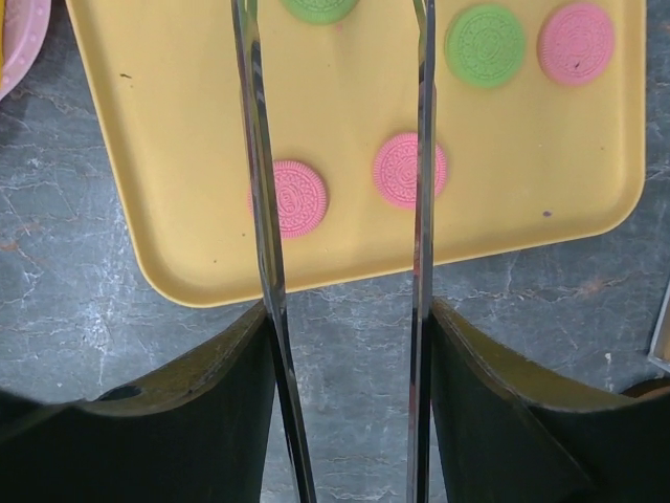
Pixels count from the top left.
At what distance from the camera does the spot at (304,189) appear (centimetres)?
It's about 25.9 centimetres away.
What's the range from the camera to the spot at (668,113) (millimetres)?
Depth: 276 millimetres.
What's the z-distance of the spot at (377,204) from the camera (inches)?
Roughly 10.6 inches from the viewpoint.
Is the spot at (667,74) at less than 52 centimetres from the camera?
Yes
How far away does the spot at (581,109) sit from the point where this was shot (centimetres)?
Around 26.7 centimetres.
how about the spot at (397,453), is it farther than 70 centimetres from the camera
No
